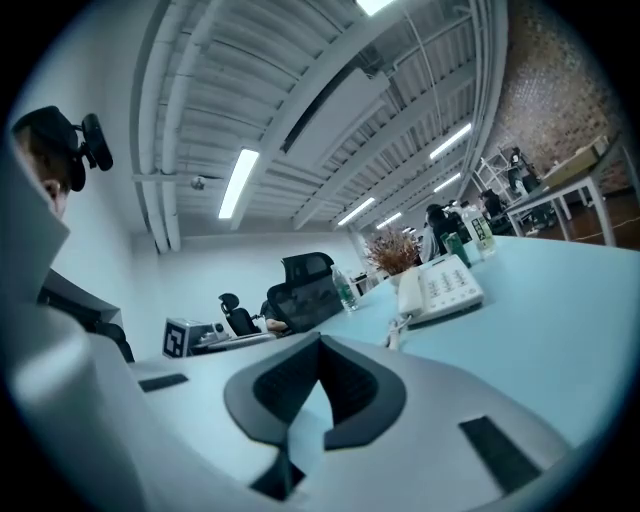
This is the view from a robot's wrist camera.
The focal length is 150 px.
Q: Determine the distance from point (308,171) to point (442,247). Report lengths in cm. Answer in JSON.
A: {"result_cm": 242.5}
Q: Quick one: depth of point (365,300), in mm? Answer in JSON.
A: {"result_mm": 742}
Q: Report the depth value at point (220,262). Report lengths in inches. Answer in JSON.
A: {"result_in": 101.3}
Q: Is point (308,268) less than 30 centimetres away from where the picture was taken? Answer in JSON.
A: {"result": false}
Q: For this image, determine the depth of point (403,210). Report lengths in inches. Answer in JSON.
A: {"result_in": 177.1}
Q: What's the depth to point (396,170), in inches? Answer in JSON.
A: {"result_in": 132.1}
